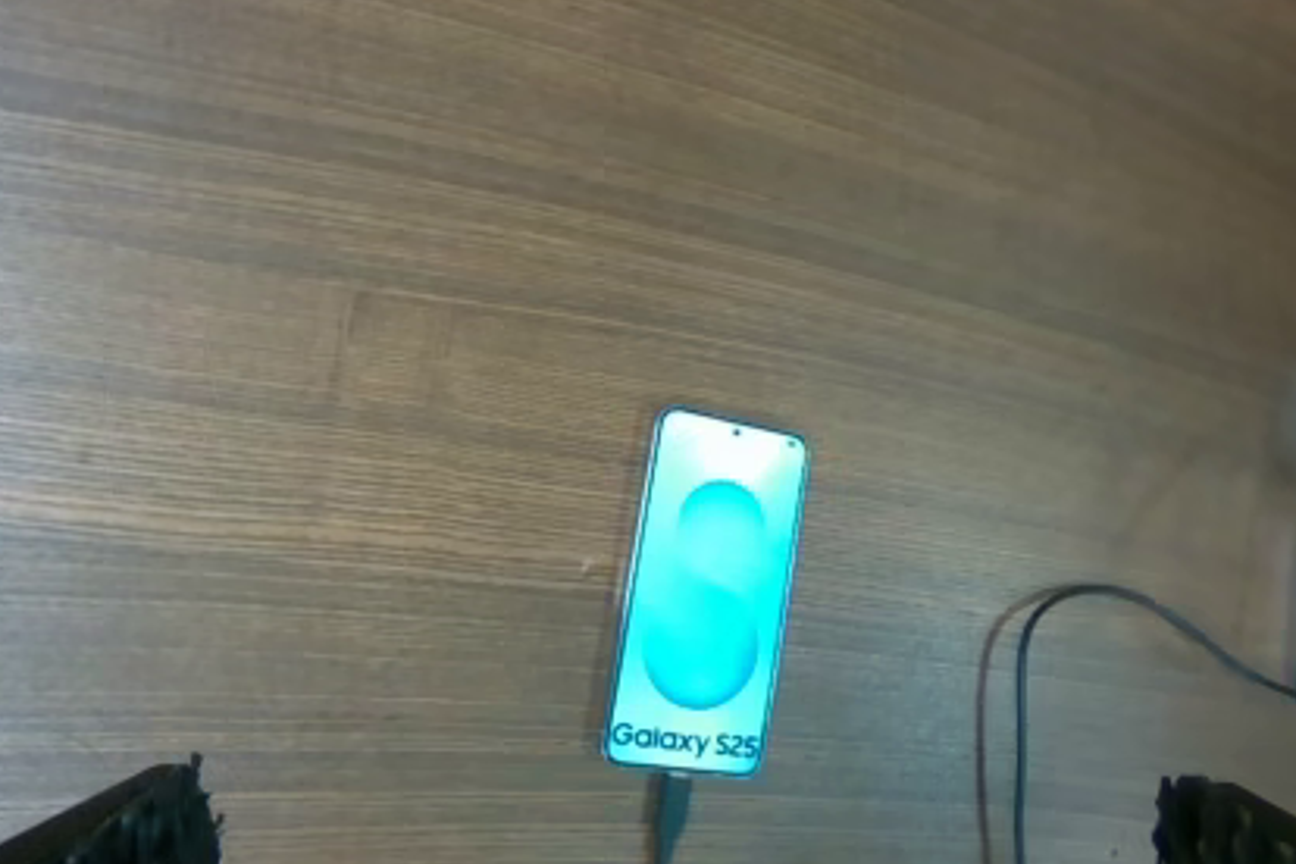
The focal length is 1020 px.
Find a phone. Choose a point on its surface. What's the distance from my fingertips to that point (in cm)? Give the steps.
Where the fingertips would meet: pixel (696, 828), depth ≈ 9.5 cm
Phone: pixel (727, 468), depth ≈ 42.5 cm
Ahead = object depth − fingertip depth = 42.5 − 9.5 = 33.0 cm
Right of the fingertips ≈ 1.0 cm
Down from the fingertips ≈ -3.4 cm
Distance = √(ahead² + right² + down²) = √(33.0² + 1.0² + (-3.4)²) = 33.2 cm
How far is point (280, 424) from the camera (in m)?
0.37
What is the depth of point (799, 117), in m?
0.46
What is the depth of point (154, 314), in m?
0.35
